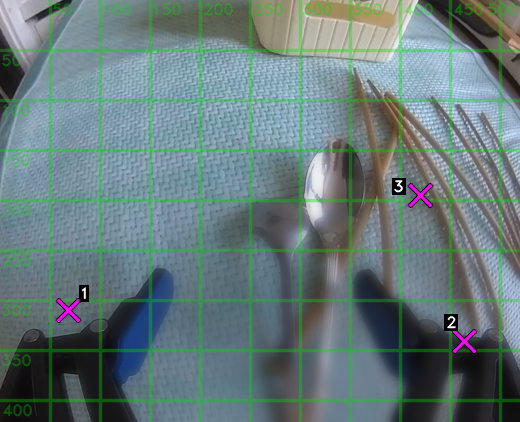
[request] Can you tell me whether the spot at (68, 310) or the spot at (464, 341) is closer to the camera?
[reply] the spot at (464, 341)
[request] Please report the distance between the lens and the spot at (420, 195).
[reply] 17.4 cm
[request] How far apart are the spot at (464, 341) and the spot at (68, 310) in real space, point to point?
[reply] 21.2 cm
